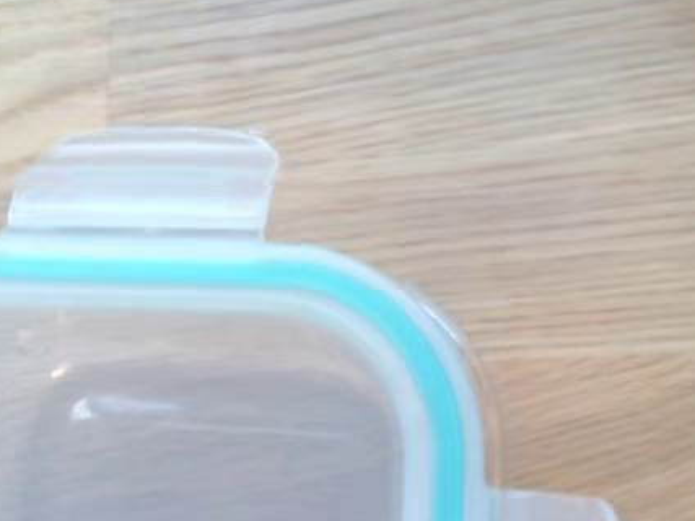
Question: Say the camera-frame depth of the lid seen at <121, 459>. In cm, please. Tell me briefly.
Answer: Around 22.4 cm.

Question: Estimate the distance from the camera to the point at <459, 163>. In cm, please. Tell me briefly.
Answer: Somewhere near 23.5 cm.

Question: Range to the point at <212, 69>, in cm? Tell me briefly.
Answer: 24.8 cm.

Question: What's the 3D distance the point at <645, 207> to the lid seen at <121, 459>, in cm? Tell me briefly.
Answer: Approximately 13.4 cm.

